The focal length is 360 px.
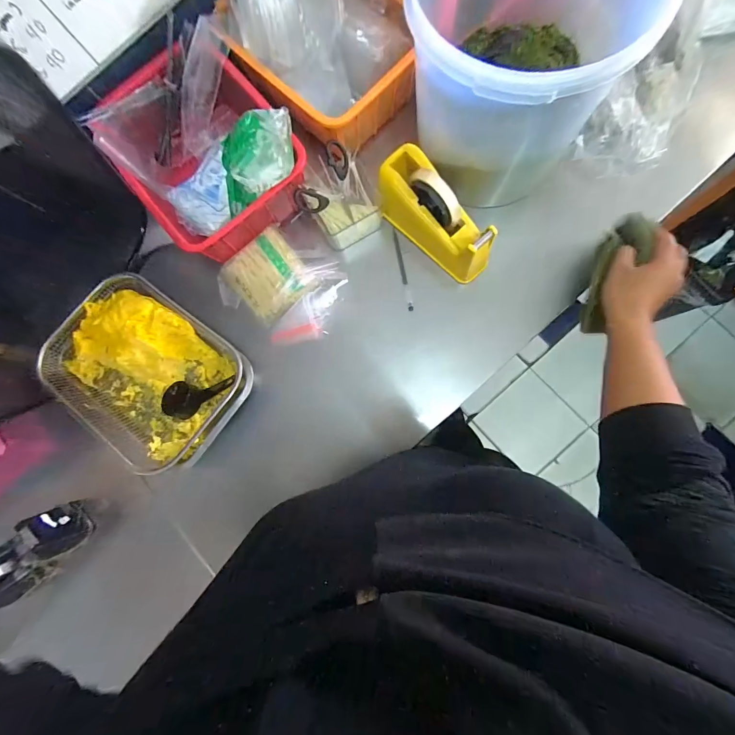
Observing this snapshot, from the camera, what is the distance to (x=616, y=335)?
0.42m

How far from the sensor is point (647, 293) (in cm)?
42.5

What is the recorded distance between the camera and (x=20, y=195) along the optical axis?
1.966 feet

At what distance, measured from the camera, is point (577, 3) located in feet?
1.62

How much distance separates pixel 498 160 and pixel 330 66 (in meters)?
0.29

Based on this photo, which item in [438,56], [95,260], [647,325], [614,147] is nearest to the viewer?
[438,56]

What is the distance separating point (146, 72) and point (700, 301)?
1.50 meters

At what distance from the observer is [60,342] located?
57.4 cm

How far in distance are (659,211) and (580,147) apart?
0.690ft

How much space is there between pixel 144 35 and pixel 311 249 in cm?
38.4

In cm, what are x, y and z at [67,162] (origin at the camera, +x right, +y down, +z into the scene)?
(-54.0, -37.0, 64.4)

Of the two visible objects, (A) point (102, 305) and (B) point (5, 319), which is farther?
(B) point (5, 319)

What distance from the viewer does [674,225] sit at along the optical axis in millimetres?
943

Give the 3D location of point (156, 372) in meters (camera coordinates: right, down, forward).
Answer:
(-0.338, 0.007, 0.570)

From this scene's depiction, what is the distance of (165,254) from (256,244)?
193mm

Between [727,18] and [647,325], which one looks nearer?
[647,325]

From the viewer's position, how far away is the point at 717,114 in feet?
1.94

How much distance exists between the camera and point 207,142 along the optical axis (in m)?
0.62

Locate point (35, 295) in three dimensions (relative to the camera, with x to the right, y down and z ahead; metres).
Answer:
(-0.634, -0.139, 0.682)

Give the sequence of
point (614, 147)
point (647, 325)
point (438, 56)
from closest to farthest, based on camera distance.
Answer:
point (438, 56) → point (647, 325) → point (614, 147)

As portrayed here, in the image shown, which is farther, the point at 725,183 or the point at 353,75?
the point at 725,183

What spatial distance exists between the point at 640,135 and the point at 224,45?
2.039ft

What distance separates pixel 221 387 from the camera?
0.56 metres
